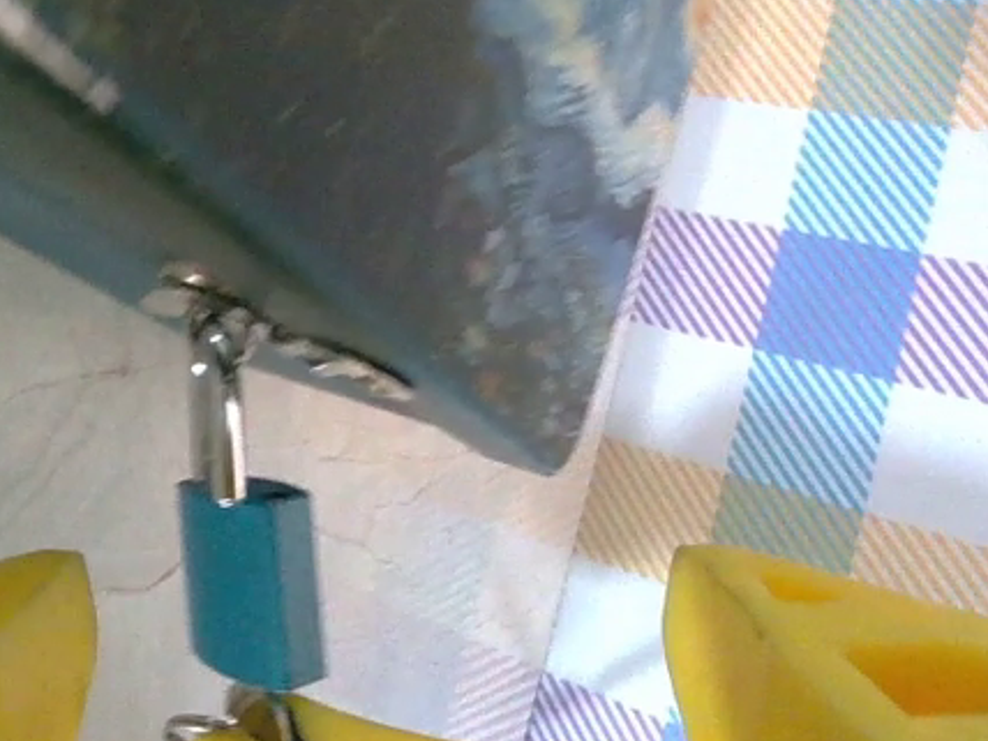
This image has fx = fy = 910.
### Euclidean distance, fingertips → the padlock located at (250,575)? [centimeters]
3.1 centimeters.

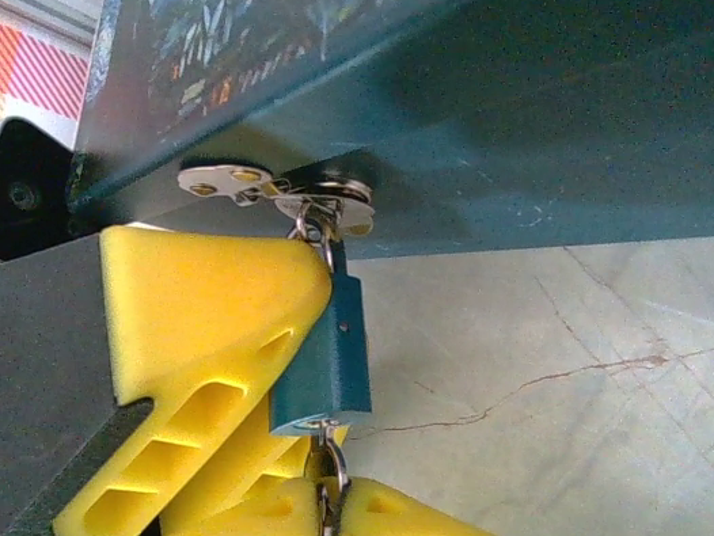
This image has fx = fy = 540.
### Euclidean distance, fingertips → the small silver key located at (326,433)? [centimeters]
1.3 centimeters.

